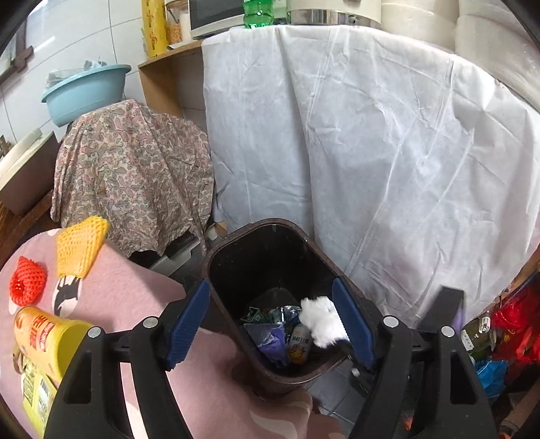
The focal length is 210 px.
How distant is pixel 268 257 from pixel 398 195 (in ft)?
1.08

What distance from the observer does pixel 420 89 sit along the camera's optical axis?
0.17 m

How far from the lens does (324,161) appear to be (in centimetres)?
32.0

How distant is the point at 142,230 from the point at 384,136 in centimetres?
72.6

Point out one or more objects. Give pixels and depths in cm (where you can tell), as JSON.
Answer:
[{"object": "wad", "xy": [321, 321]}, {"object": "pink-clothed table", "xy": [131, 304], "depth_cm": 16.4}, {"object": "white sheet", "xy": [374, 147], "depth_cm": 24.9}, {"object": "red foam net", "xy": [27, 285]}, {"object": "dark brown trash bin", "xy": [214, 266], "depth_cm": 40.0}, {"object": "yellow foam net", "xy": [81, 245]}]

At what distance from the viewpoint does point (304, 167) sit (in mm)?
393

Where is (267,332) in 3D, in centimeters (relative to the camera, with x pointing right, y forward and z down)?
(-0.5, 45.3, 26.7)

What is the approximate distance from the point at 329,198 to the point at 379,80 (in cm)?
20.9

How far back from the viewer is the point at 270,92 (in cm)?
33.5

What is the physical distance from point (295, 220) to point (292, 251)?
6.9 centimetres

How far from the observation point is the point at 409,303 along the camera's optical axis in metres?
0.29

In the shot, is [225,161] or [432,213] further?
[225,161]

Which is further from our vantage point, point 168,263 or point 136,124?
point 168,263

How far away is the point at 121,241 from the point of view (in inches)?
23.98

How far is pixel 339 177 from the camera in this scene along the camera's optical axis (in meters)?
0.31

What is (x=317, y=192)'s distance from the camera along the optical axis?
1.200 ft

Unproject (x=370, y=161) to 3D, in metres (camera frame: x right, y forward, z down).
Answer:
(0.137, 0.262, -0.080)

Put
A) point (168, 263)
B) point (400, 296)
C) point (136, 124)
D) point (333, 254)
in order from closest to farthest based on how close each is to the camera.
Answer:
point (400, 296), point (333, 254), point (136, 124), point (168, 263)
